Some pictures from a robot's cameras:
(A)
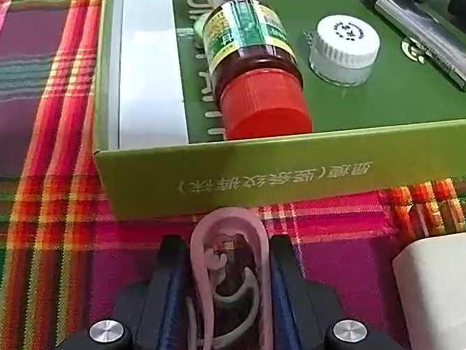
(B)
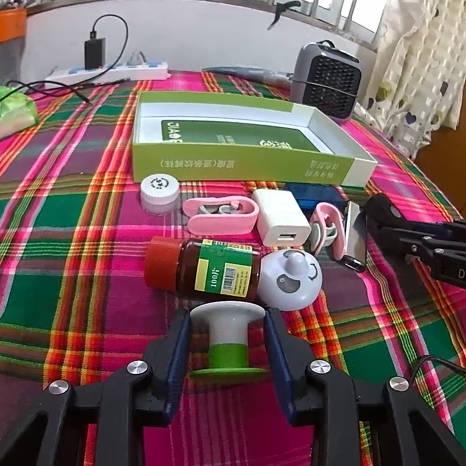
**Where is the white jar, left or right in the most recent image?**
left

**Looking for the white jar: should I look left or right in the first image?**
right

